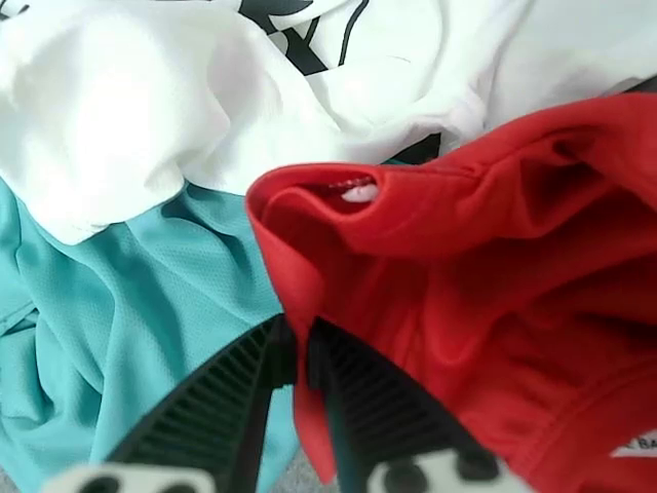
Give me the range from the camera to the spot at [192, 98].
12.8 cm
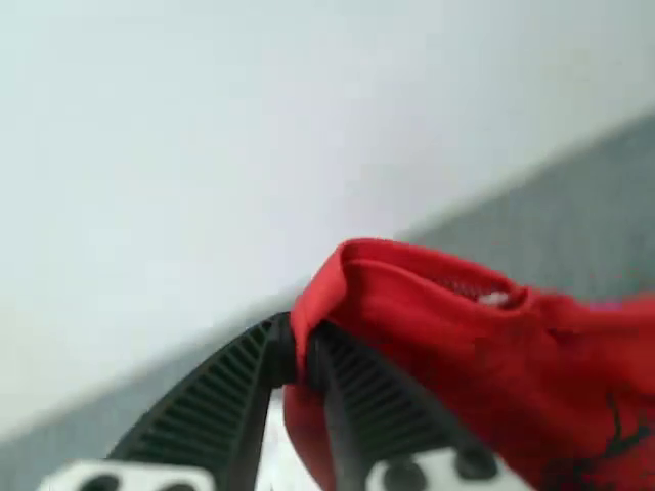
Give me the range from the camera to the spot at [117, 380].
56.2 cm
